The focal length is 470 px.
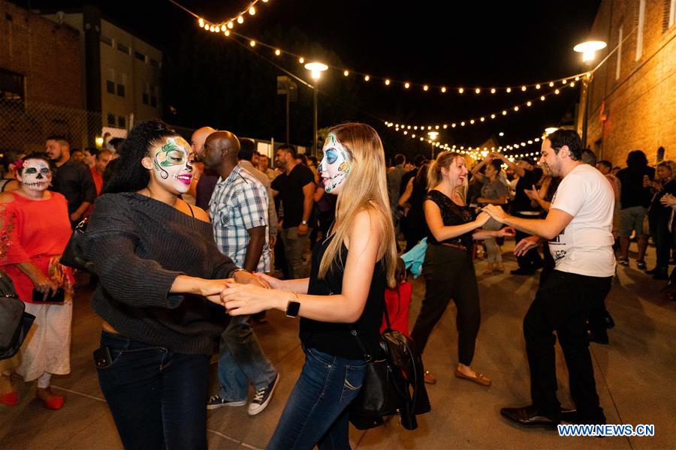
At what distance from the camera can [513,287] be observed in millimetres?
7684

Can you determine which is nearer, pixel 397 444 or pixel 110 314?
pixel 110 314

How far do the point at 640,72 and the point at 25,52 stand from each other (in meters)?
26.2

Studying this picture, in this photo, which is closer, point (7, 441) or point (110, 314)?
point (110, 314)

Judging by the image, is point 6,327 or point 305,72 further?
point 305,72

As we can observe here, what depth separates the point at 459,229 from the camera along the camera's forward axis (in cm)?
375

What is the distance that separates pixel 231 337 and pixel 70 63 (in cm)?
2967

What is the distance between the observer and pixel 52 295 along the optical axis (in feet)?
11.6

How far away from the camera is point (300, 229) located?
6.58m

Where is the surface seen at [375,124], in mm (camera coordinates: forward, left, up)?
(34125, -2678, 7223)

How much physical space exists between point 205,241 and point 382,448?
77.5 inches

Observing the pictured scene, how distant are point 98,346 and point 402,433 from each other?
3.19 m

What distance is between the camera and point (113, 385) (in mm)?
2025

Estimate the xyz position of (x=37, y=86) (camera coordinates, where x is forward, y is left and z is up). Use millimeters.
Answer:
(24516, 15528, 7171)

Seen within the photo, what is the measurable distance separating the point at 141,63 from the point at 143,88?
187 centimetres

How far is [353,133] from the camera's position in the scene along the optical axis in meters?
2.14

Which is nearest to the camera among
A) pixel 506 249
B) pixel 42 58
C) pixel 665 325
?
pixel 665 325

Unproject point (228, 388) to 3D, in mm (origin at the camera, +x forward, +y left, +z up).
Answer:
(3754, 866, -1300)

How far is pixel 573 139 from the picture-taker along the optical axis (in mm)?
3352

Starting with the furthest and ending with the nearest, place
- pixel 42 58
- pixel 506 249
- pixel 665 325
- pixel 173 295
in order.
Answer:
pixel 42 58 → pixel 506 249 → pixel 665 325 → pixel 173 295

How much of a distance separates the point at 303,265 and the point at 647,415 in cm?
448

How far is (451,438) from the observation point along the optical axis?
3.34 metres

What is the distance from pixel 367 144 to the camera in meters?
2.11
